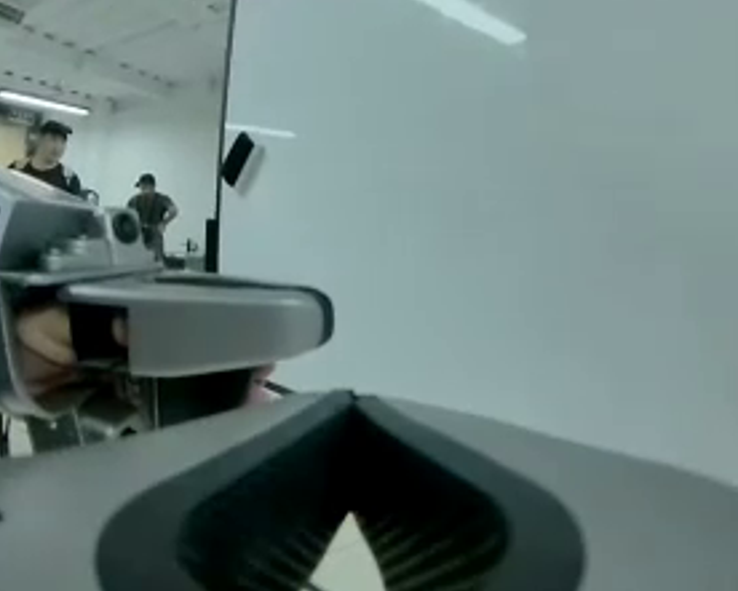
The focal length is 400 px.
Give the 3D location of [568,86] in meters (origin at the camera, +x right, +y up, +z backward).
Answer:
(0.238, 0.231, -0.401)

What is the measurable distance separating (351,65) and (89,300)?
1.912ft

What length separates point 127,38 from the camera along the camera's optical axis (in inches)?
116.91

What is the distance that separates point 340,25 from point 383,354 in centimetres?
54.6

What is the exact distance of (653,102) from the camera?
0.351 meters

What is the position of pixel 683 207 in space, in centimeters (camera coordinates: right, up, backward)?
(32.7, 7.4, -35.7)

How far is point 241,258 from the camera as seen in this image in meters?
0.797

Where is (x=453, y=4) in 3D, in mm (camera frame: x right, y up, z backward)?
(125, 398, -460)

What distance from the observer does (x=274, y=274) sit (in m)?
0.739

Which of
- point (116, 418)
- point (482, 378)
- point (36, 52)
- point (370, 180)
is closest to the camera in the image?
point (116, 418)

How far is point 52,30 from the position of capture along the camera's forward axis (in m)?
2.618

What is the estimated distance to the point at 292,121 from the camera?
67.2cm

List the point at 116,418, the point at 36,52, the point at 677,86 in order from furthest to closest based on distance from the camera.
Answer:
the point at 36,52, the point at 677,86, the point at 116,418

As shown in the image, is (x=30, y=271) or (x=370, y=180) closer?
(x=30, y=271)

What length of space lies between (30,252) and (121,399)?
0.077 meters

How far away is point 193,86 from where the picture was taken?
4.156 metres

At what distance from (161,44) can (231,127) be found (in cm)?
361.0

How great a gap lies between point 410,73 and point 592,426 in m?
0.516

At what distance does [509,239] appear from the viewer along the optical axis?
47.6cm

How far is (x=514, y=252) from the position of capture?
475mm

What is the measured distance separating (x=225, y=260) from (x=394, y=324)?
0.431m

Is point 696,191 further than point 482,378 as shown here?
No
